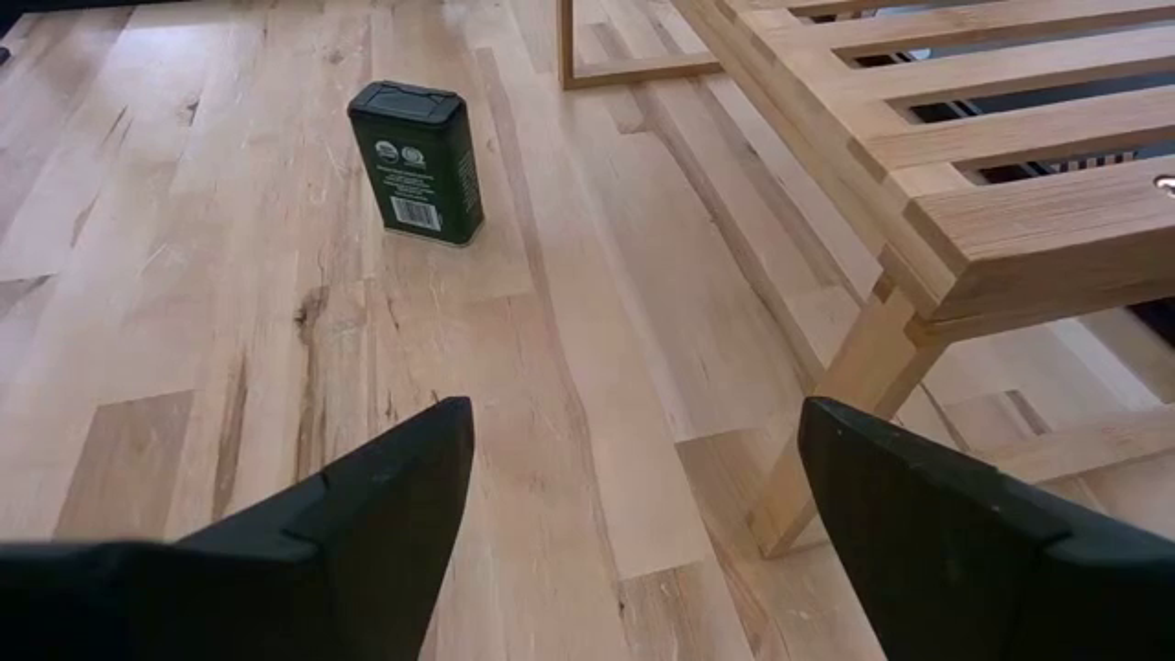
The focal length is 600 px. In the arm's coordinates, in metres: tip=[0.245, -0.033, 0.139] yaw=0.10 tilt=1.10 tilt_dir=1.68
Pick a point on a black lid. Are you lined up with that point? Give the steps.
Black lid: pixel (390, 100)
Going straight down, the gripper lands at: (619, 652)
Gap right in the image ~ -0.116 m
Gap up in the image ~ 0.245 m
Image right, in the arm's axes = (cos(yaw), sin(yaw)) = (cos(0.10), sin(0.10)) = (0.995, 0.100)
Image up, in the arm's axes = (-sin(yaw), cos(yaw)) = (-0.100, 0.995)
Move = gap right * image right + gap up * image up = -0.116 * (0.995, 0.100) + 0.245 * (-0.100, 0.995) = (-0.140, 0.232) m
Target = tip + move = (0.245, -0.033) + (-0.140, 0.232) = (0.105, 0.199) m
Distance to move = sqrt((-0.140)**2 + 0.232**2) = 0.271 m
Lined up (within 0.02 m)? 0.271 >= 0.02, so no
